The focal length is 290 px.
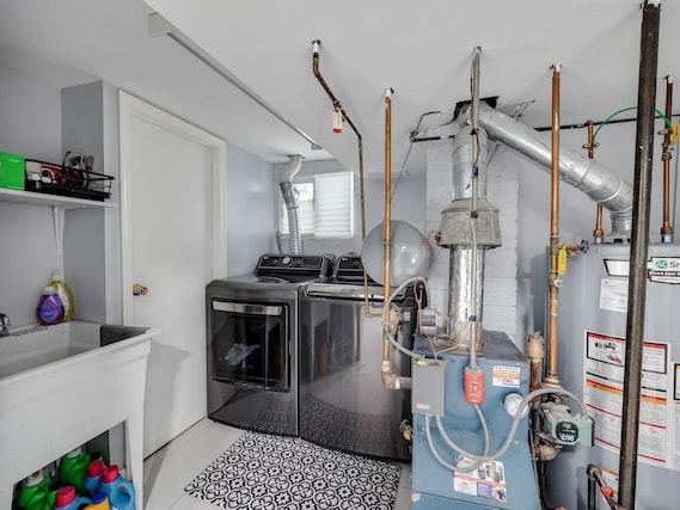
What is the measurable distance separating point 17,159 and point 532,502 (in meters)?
2.19

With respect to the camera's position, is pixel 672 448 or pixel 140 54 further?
pixel 140 54

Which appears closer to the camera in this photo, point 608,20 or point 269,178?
point 608,20

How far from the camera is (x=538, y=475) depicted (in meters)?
1.18

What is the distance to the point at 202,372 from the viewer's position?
7.30ft

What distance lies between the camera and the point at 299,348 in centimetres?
195

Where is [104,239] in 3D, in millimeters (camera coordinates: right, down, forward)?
(-1241, -84, 1584)

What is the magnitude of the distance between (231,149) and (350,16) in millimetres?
1885

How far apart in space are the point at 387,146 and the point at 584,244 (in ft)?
2.75

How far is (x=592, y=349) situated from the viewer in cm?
101

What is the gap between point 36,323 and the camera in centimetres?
153

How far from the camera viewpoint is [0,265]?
1.40 metres

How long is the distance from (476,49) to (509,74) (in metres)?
0.23

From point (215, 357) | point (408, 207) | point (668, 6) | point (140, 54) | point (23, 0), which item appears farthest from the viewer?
point (408, 207)

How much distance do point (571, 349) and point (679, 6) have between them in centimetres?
109

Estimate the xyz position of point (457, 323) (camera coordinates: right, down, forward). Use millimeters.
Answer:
(462, 265, 1103)

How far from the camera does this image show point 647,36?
71 centimetres

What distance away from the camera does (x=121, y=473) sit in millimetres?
1455

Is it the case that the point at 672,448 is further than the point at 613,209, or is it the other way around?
the point at 613,209

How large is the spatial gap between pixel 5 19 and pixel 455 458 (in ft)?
7.48

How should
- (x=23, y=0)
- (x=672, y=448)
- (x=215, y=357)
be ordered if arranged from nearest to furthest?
(x=672, y=448), (x=23, y=0), (x=215, y=357)

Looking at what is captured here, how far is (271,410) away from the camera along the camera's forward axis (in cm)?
200

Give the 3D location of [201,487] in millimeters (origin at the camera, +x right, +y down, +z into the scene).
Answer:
(-749, 1269, 1604)
